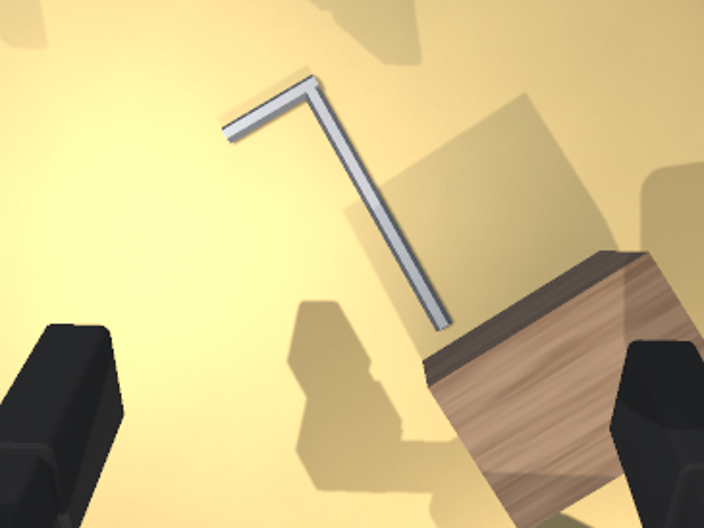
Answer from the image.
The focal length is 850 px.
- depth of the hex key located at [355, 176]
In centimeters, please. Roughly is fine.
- 21 cm
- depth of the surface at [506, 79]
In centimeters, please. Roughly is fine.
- 22 cm
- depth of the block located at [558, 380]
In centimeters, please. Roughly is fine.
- 17 cm
